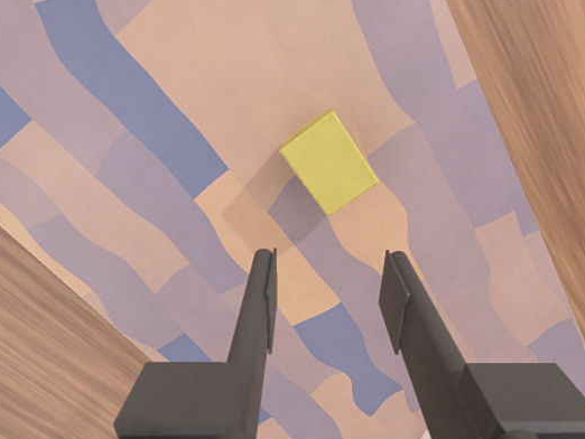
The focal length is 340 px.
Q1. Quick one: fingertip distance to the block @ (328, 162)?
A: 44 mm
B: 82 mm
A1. B

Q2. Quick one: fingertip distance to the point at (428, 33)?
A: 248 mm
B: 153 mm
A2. B

